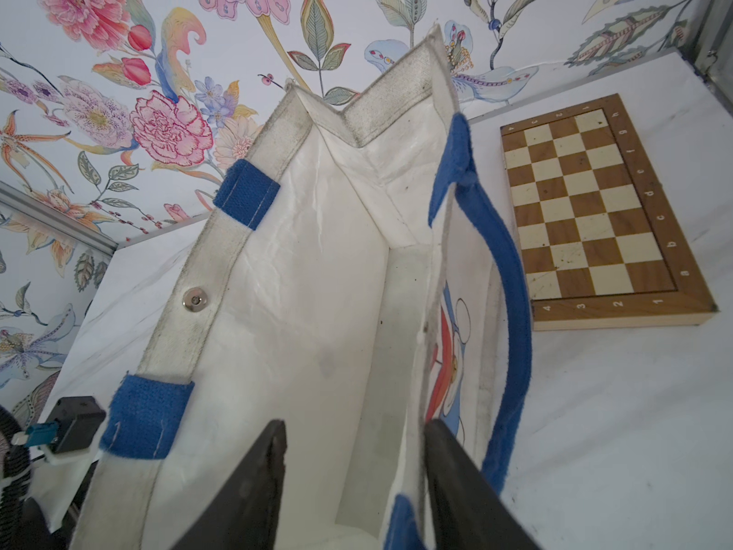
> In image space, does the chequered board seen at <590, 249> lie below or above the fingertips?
Above.
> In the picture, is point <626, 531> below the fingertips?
Yes.
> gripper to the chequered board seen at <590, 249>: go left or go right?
Right.
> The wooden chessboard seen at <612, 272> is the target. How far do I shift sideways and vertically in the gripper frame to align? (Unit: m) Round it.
Right: 0.22 m; down: 0.04 m.
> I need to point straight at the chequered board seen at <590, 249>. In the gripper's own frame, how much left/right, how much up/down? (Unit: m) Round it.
Right: 0.22 m; down: 0.03 m.
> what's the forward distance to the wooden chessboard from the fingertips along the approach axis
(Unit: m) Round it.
0.18 m.
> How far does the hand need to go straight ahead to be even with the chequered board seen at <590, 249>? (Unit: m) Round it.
0.20 m.
